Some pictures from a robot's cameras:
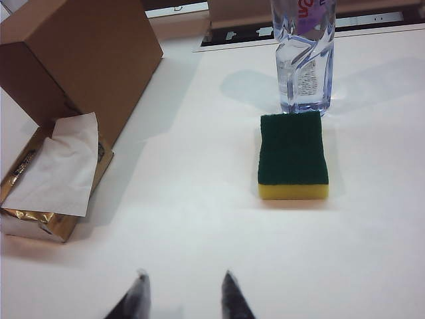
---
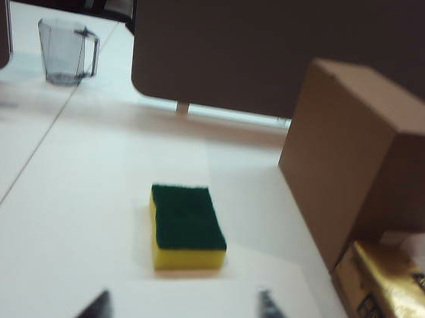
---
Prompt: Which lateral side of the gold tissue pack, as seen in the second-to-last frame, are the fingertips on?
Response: right

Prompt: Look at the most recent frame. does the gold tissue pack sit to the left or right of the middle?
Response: right

